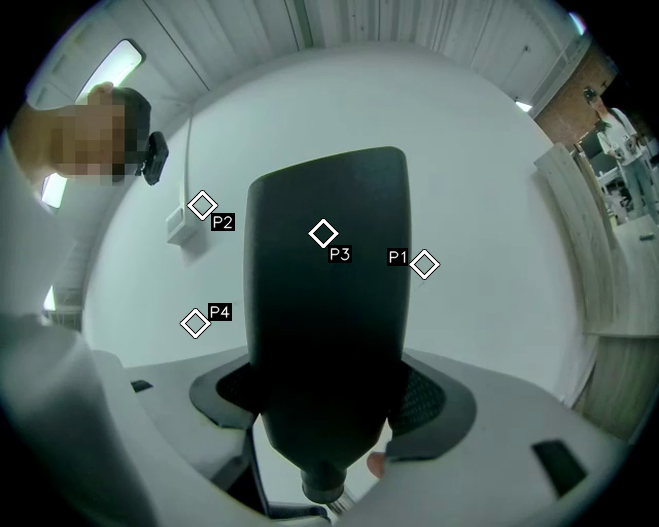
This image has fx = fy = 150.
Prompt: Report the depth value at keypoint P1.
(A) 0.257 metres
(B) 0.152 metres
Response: A

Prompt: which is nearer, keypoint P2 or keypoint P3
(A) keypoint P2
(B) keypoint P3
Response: B

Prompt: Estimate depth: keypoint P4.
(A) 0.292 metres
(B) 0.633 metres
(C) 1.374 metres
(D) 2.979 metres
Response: A

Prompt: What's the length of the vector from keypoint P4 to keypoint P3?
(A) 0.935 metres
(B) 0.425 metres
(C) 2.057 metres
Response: B

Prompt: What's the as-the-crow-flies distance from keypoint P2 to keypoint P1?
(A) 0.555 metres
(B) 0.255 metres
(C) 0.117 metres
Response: A

